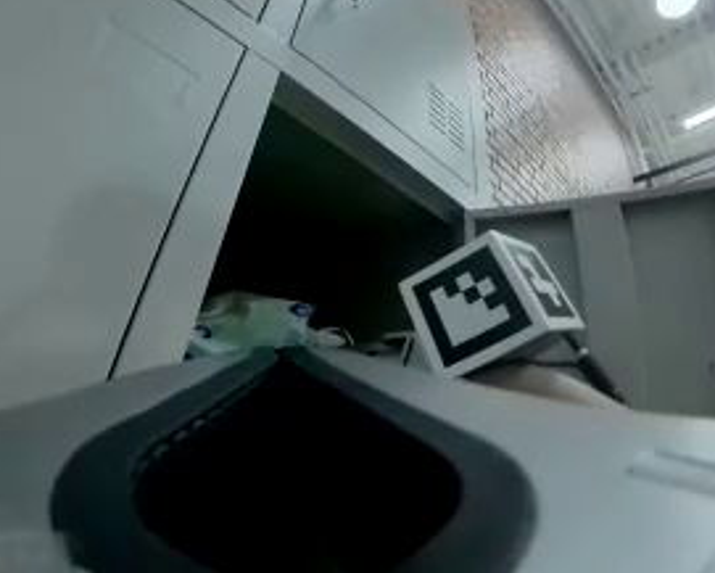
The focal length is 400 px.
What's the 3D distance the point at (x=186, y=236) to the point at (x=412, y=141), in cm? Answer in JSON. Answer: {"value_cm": 24.0}
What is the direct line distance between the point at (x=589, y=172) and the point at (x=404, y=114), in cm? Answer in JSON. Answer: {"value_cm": 273.7}
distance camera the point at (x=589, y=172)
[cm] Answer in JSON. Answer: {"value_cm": 255.9}
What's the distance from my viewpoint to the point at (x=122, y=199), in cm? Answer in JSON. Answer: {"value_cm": 16.5}
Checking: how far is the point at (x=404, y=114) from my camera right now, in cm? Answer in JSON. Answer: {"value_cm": 35.1}
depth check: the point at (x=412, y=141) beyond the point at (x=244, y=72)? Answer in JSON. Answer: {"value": true}
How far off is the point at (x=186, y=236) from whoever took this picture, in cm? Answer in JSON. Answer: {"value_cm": 19.0}
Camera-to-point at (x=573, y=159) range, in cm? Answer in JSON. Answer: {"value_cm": 234.1}
